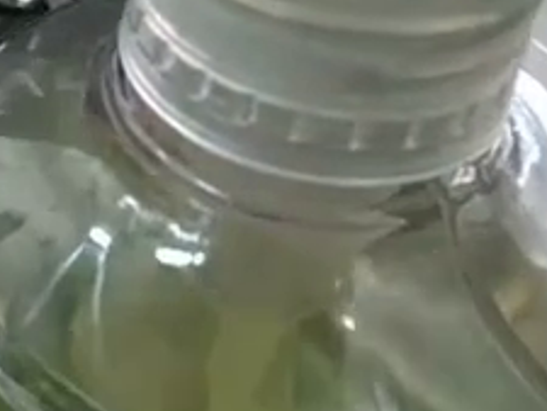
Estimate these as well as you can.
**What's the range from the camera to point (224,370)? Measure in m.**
0.067

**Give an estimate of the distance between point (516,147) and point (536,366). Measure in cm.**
2.1

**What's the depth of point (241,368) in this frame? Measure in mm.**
67

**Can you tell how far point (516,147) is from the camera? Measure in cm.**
8.1

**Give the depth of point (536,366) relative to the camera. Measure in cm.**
7.2

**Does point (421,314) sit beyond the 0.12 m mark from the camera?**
No.

